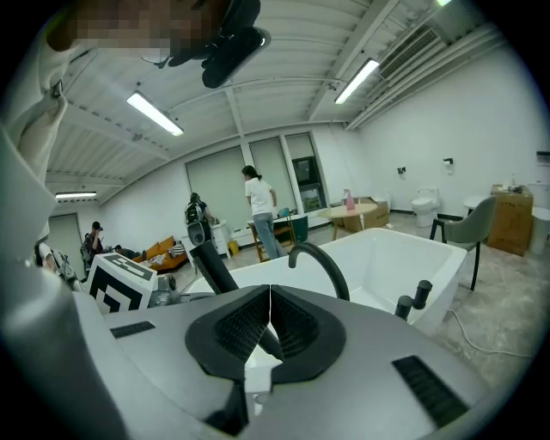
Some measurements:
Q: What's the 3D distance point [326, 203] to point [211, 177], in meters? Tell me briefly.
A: ~2.96 m
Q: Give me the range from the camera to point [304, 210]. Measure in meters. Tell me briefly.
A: It's roughly 3.26 m from the lens.
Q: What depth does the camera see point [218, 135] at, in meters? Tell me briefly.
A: Around 2.51 m.
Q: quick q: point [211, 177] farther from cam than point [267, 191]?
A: yes
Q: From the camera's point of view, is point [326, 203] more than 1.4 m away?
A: yes
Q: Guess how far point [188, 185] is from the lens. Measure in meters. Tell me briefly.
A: It's 2.81 m away.
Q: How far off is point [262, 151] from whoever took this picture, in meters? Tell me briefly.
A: 2.94 m or so.
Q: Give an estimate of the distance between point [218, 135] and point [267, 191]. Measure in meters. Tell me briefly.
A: approx 2.03 m
